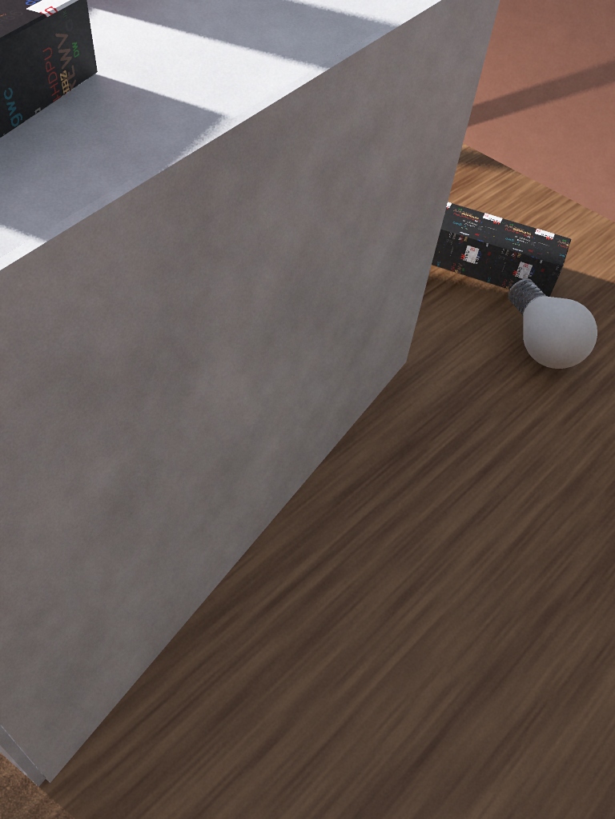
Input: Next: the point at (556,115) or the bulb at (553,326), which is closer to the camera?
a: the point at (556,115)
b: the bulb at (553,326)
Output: b: the bulb at (553,326)
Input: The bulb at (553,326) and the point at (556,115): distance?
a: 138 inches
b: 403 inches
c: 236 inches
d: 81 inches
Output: d: 81 inches
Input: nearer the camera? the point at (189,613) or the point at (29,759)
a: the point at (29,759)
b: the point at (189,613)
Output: a: the point at (29,759)
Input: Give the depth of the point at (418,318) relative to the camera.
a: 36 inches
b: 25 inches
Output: b: 25 inches
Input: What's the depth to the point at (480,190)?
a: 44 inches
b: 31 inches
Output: b: 31 inches
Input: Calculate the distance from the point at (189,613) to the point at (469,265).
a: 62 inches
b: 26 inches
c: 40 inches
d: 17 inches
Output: d: 17 inches
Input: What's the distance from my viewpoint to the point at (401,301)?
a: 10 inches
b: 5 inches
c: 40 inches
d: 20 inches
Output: d: 20 inches
